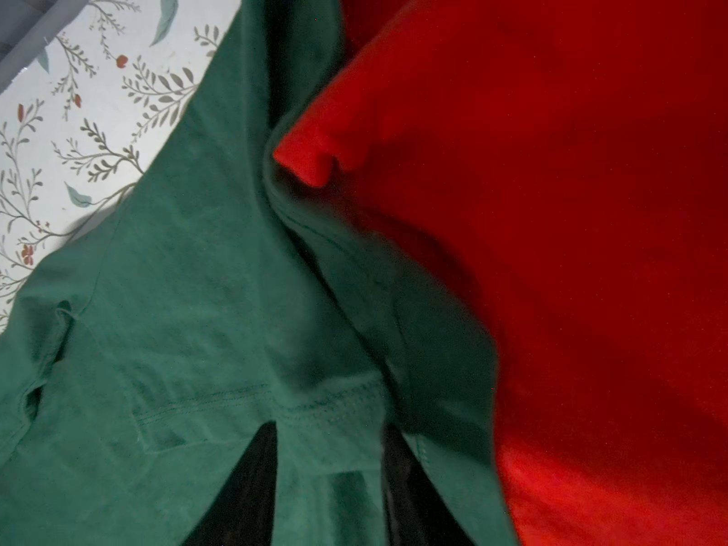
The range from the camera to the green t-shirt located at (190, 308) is 15.2 centimetres.
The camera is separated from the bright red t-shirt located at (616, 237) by 8.4 centimetres.
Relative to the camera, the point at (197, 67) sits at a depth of 14.6 centimetres.
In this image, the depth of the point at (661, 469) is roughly 8.2 centimetres.
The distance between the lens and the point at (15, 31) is 19.6 centimetres.
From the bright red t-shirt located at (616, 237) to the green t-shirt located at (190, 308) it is 16.9 centimetres.
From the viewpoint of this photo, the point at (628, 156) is 8.3 centimetres away.
